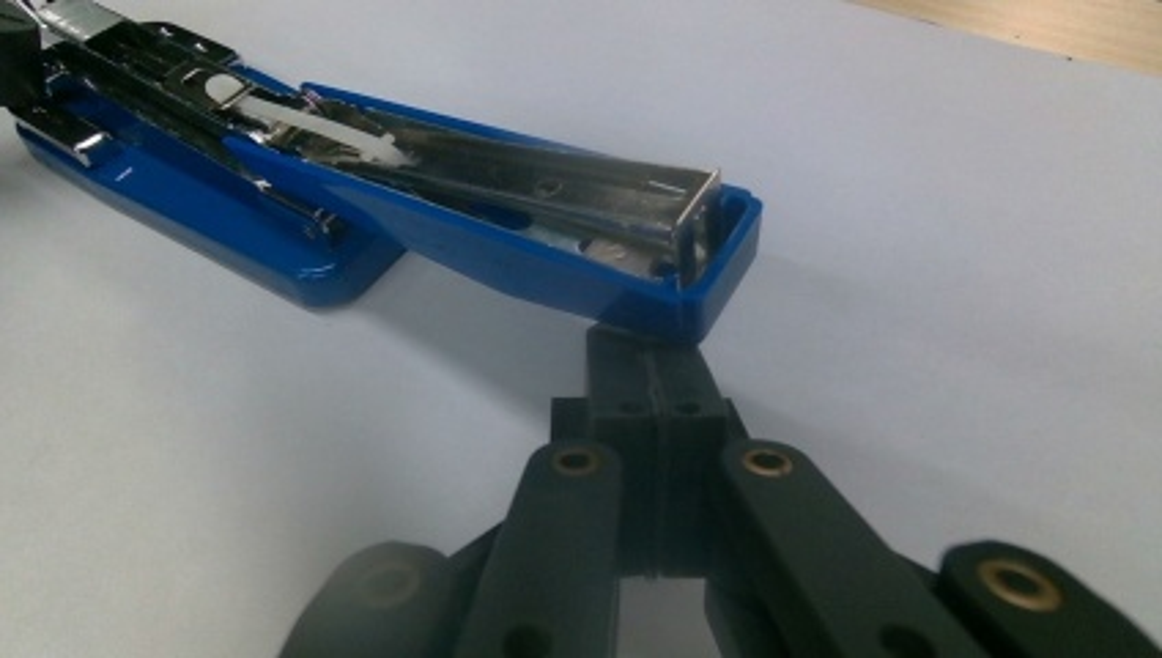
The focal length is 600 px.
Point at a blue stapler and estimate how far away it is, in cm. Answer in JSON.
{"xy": [316, 179], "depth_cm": 12.1}
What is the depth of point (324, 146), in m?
0.126
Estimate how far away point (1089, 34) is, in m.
0.232
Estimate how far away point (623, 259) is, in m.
0.085
